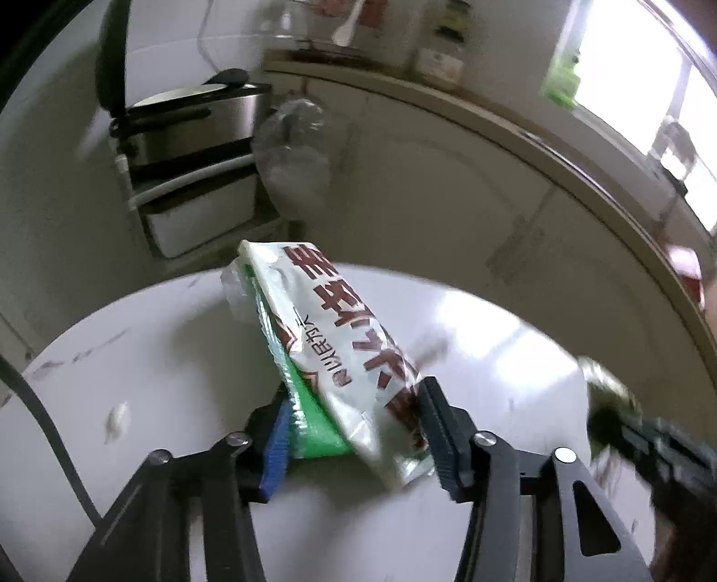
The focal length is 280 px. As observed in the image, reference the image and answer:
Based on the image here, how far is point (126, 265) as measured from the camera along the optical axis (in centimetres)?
49.8

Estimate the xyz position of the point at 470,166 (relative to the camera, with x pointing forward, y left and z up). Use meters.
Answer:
(0.438, -0.185, 0.209)

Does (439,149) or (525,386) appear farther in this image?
(439,149)

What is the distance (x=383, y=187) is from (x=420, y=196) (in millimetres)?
87

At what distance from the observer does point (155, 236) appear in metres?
0.507

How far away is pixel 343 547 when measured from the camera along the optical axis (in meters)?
0.065

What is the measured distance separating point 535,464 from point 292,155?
0.530 m

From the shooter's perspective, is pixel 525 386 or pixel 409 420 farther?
pixel 525 386

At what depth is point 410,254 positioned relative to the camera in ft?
2.005

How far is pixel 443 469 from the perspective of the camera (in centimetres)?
6.7

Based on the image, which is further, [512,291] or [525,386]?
[512,291]

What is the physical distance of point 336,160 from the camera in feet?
2.027

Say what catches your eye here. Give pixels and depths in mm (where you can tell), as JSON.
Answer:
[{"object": "white snack packet", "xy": [340, 342], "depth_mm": 94}, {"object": "round white desk", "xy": [175, 360]}, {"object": "green wrapper", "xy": [605, 387]}]

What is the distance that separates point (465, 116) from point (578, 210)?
9.06 inches

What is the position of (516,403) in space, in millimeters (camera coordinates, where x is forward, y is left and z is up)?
(113, -72, -50)

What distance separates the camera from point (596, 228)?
332mm

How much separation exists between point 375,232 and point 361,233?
0.134ft

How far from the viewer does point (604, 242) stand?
0.330 metres
